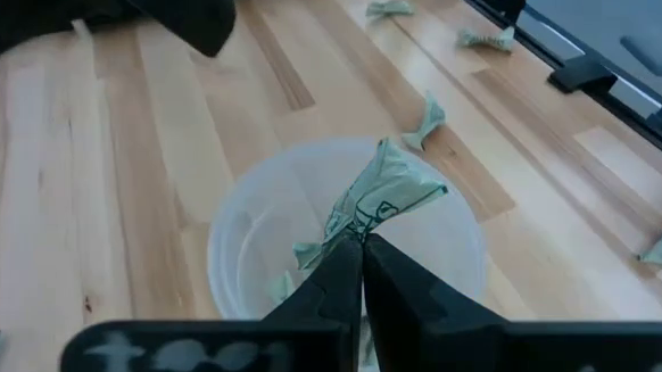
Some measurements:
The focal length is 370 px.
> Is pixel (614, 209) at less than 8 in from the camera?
Nope
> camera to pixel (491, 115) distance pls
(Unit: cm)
31.4 cm
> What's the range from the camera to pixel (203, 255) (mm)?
233 mm
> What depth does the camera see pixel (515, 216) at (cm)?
25.2 cm
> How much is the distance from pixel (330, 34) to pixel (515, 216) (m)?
0.260 m
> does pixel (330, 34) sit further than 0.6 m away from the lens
Nope
